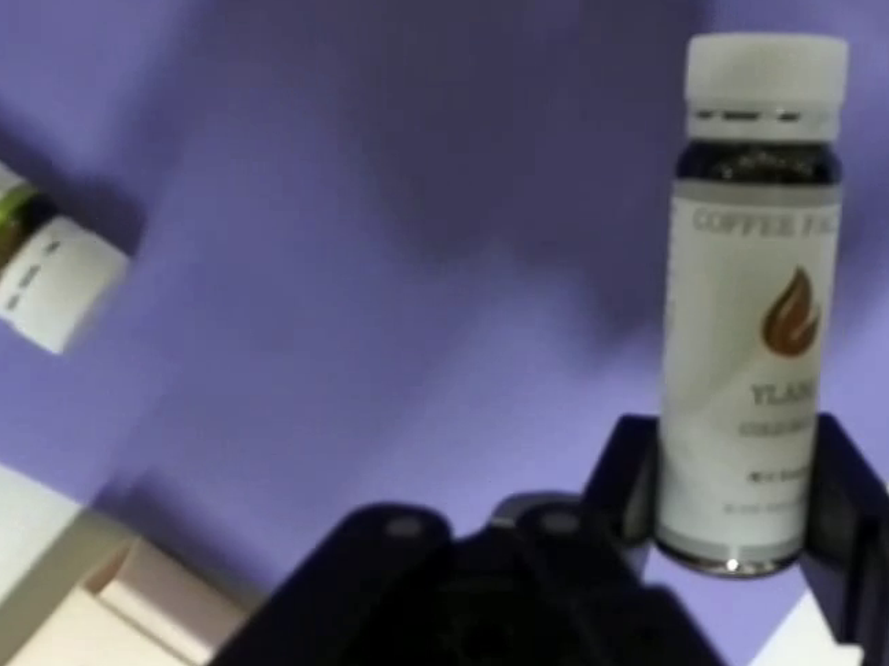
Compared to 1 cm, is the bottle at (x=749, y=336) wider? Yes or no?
yes
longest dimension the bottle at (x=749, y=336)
Around 7.8 cm long.
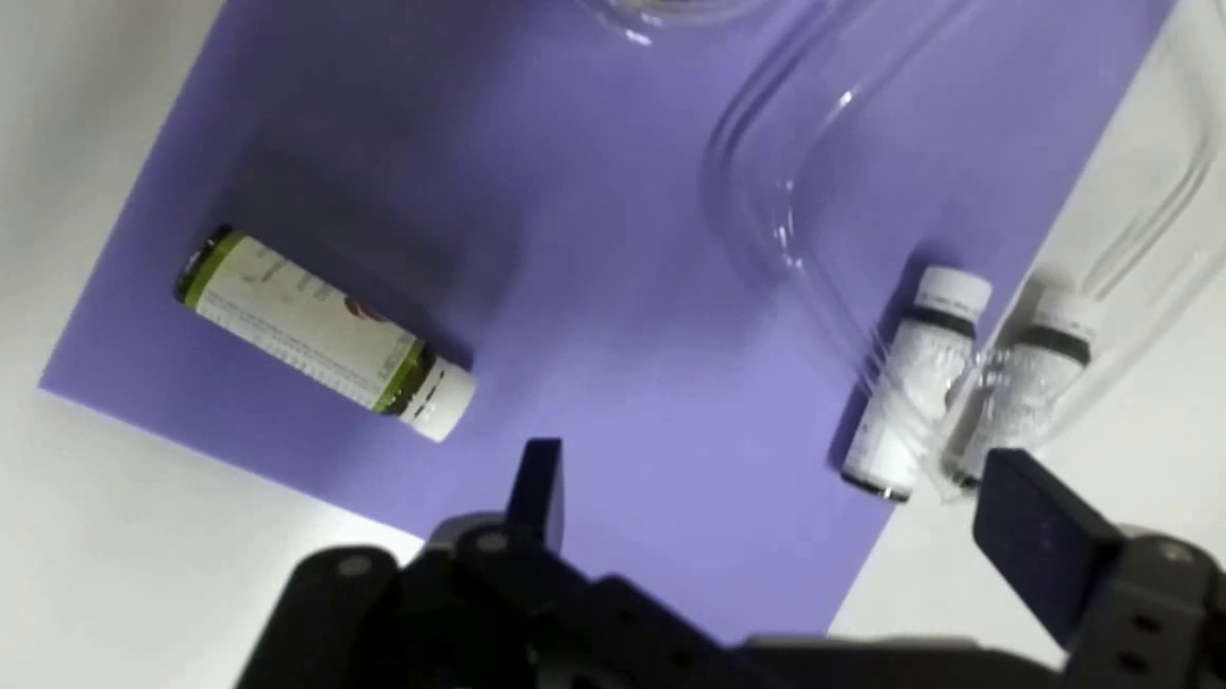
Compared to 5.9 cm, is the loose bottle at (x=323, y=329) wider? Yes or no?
no
